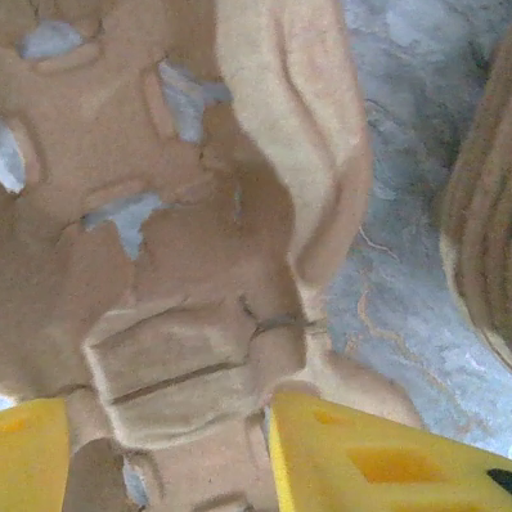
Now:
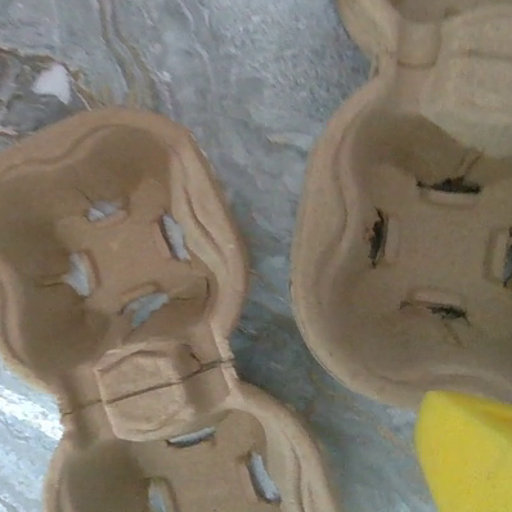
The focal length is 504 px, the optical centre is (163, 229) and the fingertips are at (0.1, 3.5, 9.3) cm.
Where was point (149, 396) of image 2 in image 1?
[191, 386]
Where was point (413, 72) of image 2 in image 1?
out of view
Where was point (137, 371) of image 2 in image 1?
[168, 346]
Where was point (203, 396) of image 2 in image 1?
[260, 373]
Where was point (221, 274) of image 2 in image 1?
[314, 187]
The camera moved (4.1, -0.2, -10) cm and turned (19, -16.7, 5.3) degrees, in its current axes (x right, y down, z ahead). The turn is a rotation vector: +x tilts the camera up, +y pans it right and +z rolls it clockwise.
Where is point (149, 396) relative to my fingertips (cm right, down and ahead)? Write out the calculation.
In image 1: (191, 386)
Lens distortion: small
Without the rotation = (191, 386) rotated by (-19, 16.7, -5.3) degrees = (396, 610)
Disparity in x = 396 − 149 = 247 px
Pixels from centre = 396 − 163 = 233 px
Depth = (focal length × move right − pixels from centre × move ahead) ÷ disparity = (504 × 4.1 − 233 × (-10)) ÷ 247 = (2066.4 − (-2330)) ÷ 247 = 4396.4 ÷ 247 = 17.8 cm
Right of the camera = (x − centre x) × depth ÷ focal length = (149 − 163) × 17.8 ÷ 504 = -0.5 cm
Down from the camera = (y − centre y) × depth ÷ focal length = (396 − 229) × 17.8 ÷ 504 = 5.9 cm
Offset = (right, down, depth) − fingertips = (-0.5, 5.9, 17.8) − (0.1, 3.5, 9.3) = (-0.6, 2.4, 8.5) cm
Is that point where the fingertips would close? no
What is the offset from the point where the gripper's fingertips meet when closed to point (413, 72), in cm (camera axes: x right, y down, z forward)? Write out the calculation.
In image 1: out of view, so can't triangulate
Depth by eye ≈ 15.6 cm
Right of the camera = (x − centre x) × depth ÷ focal length = (413 − 163) × 15.6 ÷ 504 = 7.7 cm
Down from the camera = (y − centre y) × depth ÷ focal length = (72 − 229) × 15.6 ÷ 504 = -4.9 cm
Offset = (right, down, depth) − fingertips = (7.7, -4.9, 15.6) − (0.1, 3.5, 9.3) = (7.6, -8.4, 6.3) cm
Is that point where the fingertips would close? no
